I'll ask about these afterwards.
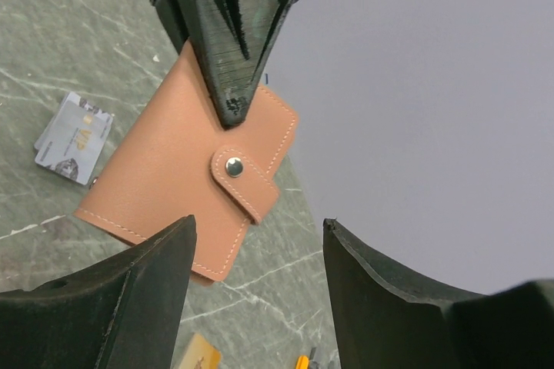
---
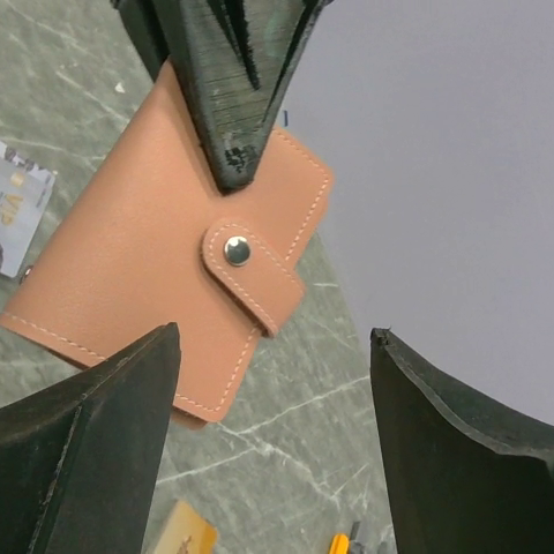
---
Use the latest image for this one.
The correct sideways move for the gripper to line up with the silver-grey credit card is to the left.
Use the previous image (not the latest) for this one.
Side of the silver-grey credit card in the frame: left.
